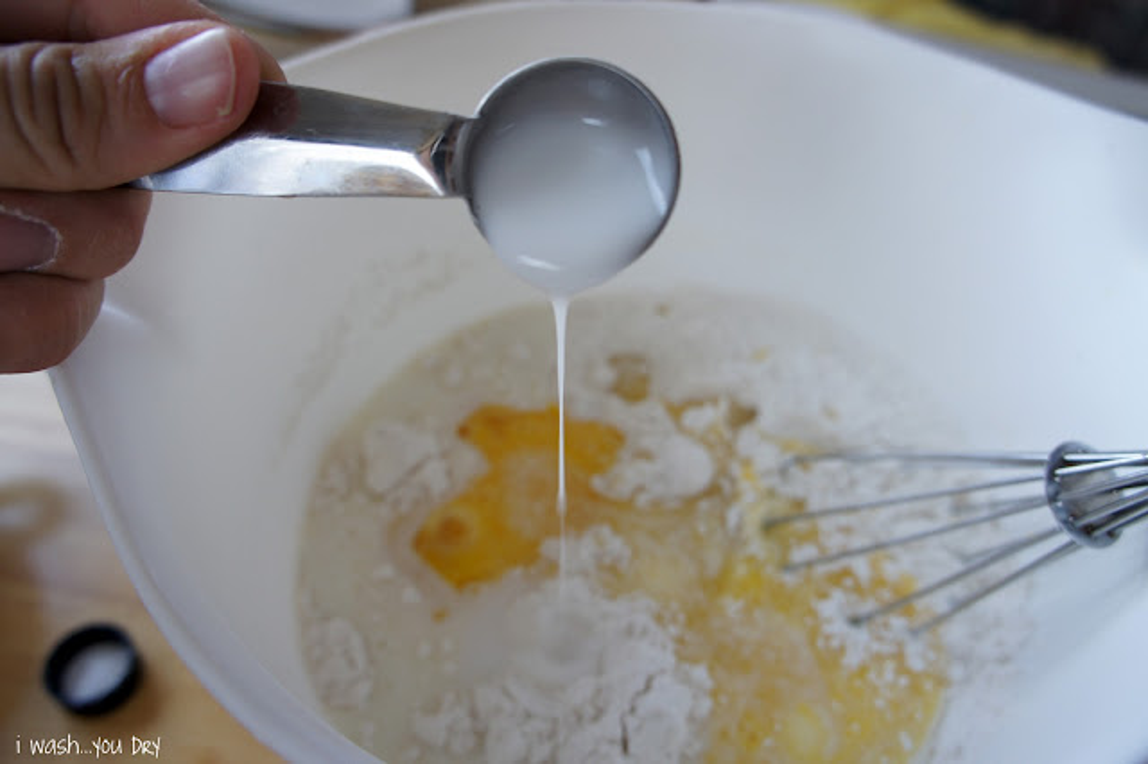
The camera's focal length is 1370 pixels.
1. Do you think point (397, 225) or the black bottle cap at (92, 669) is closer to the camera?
It looks like the black bottle cap at (92, 669) is nearer.
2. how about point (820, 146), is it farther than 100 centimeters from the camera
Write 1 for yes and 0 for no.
0
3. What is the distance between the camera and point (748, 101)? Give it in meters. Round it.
That's 0.48 meters.
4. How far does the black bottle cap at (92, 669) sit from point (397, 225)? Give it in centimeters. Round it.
Straight line: 18 centimeters.
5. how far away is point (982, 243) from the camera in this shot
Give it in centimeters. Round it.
About 47 centimeters from the camera.
